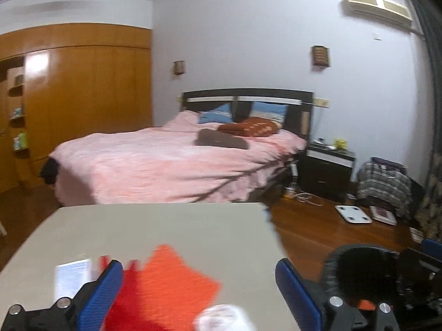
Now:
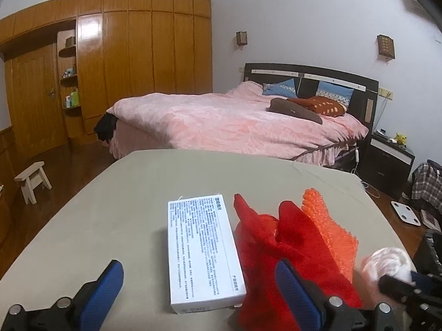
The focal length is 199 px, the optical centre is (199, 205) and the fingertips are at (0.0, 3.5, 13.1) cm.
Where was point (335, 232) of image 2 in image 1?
[181, 283]
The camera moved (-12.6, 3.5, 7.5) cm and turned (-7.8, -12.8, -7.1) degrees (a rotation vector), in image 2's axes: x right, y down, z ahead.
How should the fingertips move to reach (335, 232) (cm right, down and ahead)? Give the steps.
In image 1: (181, 283)
Lens distortion: too large to triangulate
Depth by eye ≈ 17.7 cm
Right of the camera ≈ 14.8 cm
Down from the camera ≈ 3.0 cm
Offset = (right, down, depth) - fingertips = (14.8, 3.0, 17.7) - (0.0, 3.5, 13.1) = (14.8, -0.5, 4.6) cm
Between the fingers? no
